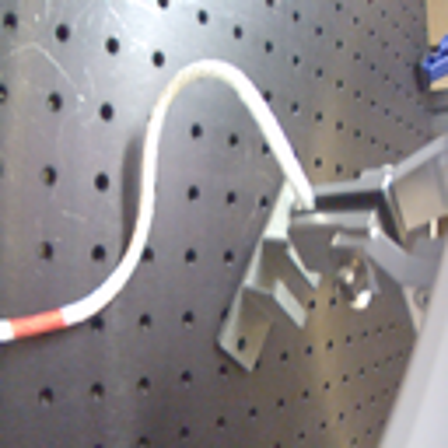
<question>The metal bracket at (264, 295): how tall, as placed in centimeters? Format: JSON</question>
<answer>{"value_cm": 2.9}</answer>
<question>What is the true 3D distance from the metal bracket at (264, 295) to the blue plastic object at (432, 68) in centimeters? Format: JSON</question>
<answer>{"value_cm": 28.6}</answer>
